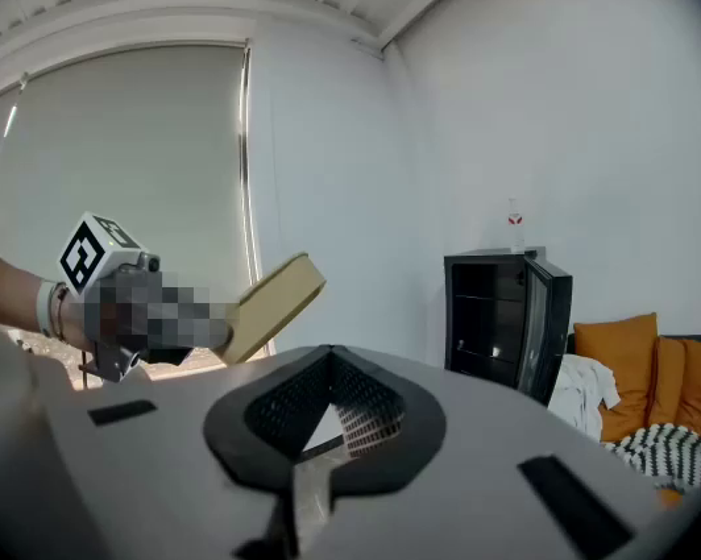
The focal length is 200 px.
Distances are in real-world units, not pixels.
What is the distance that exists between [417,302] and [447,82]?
145.4 cm

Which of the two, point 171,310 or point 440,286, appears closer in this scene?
point 171,310

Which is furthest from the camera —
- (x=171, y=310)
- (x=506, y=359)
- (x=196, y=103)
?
(x=506, y=359)

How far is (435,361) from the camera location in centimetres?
135.0

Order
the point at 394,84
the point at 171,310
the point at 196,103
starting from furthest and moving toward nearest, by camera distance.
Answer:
1. the point at 394,84
2. the point at 196,103
3. the point at 171,310

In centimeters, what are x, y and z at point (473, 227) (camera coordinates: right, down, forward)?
(71.5, -28.6, 103.1)

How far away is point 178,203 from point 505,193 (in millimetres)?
1578

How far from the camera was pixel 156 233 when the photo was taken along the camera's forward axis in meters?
0.61

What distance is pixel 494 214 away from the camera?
3.009 feet

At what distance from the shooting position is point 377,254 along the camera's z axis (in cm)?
108.3

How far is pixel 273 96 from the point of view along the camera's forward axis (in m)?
0.70

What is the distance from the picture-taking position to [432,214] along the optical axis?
1191 mm

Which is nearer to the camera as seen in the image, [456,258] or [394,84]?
[456,258]

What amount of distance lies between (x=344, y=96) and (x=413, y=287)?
4.133 feet

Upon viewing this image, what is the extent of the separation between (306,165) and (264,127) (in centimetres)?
27.6

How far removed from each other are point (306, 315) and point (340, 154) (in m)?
0.84

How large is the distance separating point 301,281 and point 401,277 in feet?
3.39

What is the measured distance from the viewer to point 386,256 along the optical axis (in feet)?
3.66

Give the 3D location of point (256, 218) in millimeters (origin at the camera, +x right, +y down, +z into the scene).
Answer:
(-394, -254, 750)

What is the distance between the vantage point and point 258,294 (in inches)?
7.61

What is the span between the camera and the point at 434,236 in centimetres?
121.3

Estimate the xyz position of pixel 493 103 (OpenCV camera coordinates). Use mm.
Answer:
(807, -919, 706)

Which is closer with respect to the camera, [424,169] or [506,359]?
[506,359]
